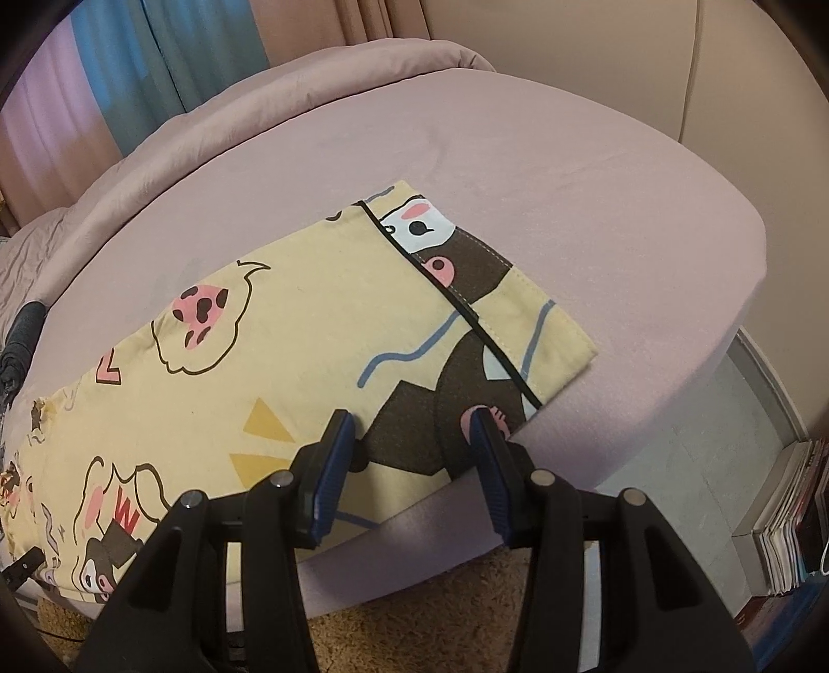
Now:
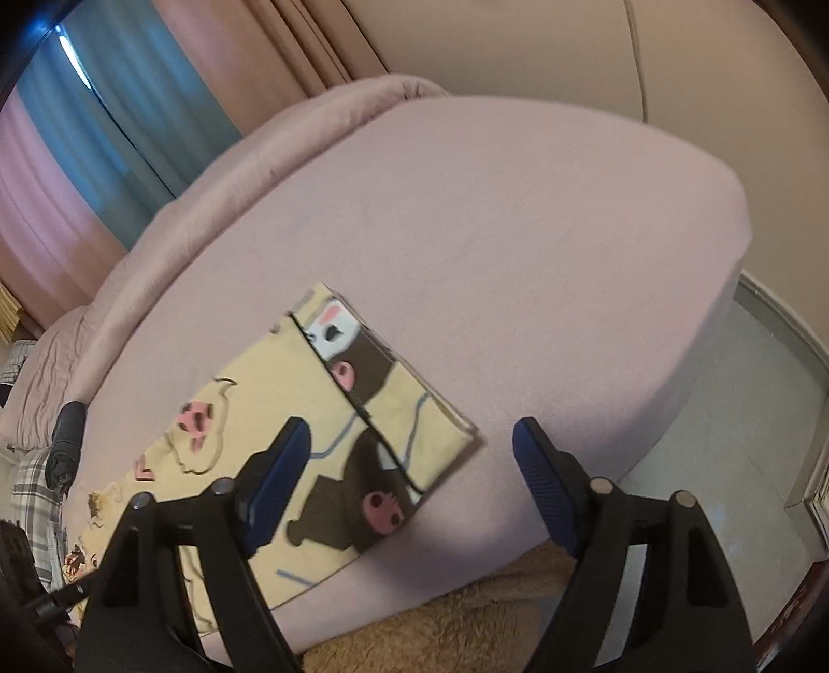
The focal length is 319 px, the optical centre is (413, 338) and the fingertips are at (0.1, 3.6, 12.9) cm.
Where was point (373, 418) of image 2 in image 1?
[482, 319]
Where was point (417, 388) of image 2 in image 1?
[541, 295]
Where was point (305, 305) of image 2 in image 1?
[380, 198]
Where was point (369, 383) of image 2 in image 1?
[475, 283]
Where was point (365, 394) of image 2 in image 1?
[470, 293]
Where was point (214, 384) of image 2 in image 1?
[233, 267]
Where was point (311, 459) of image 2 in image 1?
[390, 360]
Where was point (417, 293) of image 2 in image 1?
[511, 214]
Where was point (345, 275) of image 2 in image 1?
[419, 185]
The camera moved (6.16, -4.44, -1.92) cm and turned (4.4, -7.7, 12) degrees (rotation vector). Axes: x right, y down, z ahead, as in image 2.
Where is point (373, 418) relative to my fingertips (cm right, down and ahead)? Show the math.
Match in image 1: (482, 319)
Lens distortion: small
Without the rotation = (482, 319) rotated by (-4.4, 7.7, -12) degrees = (525, 324)
Shift in x = 525 - 373 = 152 px
Pixels from centre = 525 - 413 = 112 px
Depth = (focal length * move right - pixels from centre * move ahead) / shift = (319 * 6.16 - 112 * (-1.92)) / 152 = (1965.04 - (-215.04)) / 152 = 2180.08 / 152 = 14.3 cm
Right of the camera = (x - centre x) * depth / focal length = (373 - 413) * 14.3 / 319 = -1.8 cm
Down from the camera = (y - centre y) * depth / focal length = (418 - 338) * 14.3 / 319 = 3.6 cm
Offset = (right, down, depth) - fingertips = (-1.8, 3.6, 14.3) - (0.1, 3.6, 12.9) = (-1.9, 0.0, 1.4) cm
Would closing now pinch that exact spot? maybe
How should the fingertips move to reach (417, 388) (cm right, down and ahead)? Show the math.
Match in image 1: (541, 295)
Lens distortion: small
Without the rotation = (541, 295) rotated by (-4.4, 7.7, -12) degrees = (582, 286)
Shift in x = 582 - 417 = 165 px
Pixels from centre = 582 - 413 = 169 px
Depth = (focal length * move right - pixels from centre * move ahead) / shift = (319 * 6.16 - 169 * (-1.92)) / 165 = (1965.04 - (-324.48)) / 165 = 2289.52 / 165 = 13.9 cm
Right of the camera = (x - centre x) * depth / focal length = (417 - 413) * 13.9 / 319 = 0.2 cm
Down from the camera = (y - centre y) * depth / focal length = (388 - 338) * 13.9 / 319 = 2.2 cm
Offset = (right, down, depth) - fingertips = (0.2, 2.2, 13.9) - (0.1, 3.6, 12.9) = (0.1, -1.4, 1.0) cm
Would closing now pinch that exact spot? maybe
